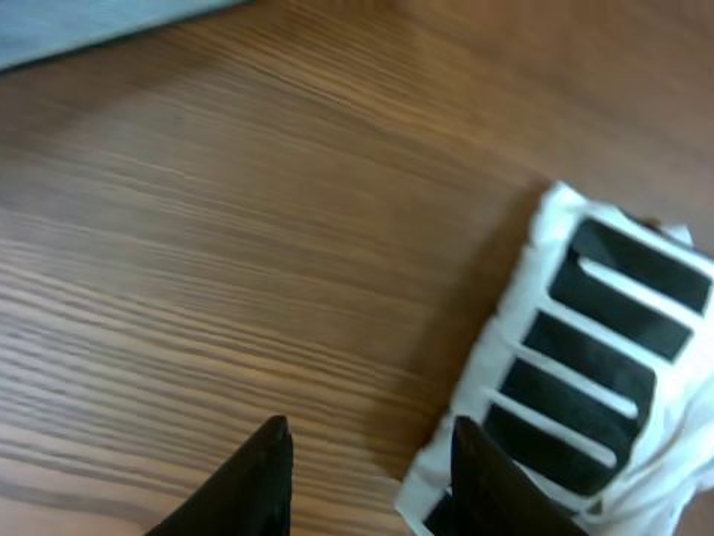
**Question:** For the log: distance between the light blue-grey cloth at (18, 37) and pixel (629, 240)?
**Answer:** Best guess: 0.297 m.

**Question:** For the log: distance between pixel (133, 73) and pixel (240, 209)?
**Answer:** Best guess: 0.074 m.

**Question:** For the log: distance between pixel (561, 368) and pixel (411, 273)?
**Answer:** Best guess: 0.092 m.

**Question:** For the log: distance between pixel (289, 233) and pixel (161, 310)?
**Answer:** Best guess: 0.074 m.

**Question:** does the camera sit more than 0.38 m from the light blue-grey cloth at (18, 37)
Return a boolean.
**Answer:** False

